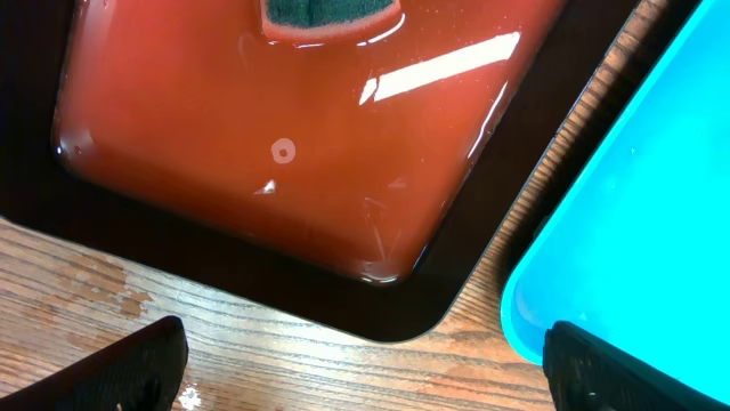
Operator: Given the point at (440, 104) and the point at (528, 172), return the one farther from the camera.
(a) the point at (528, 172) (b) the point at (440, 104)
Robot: (b)
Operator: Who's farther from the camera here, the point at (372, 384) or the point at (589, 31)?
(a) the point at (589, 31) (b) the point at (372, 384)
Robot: (b)
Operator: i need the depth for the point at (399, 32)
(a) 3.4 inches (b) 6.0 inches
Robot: (b)
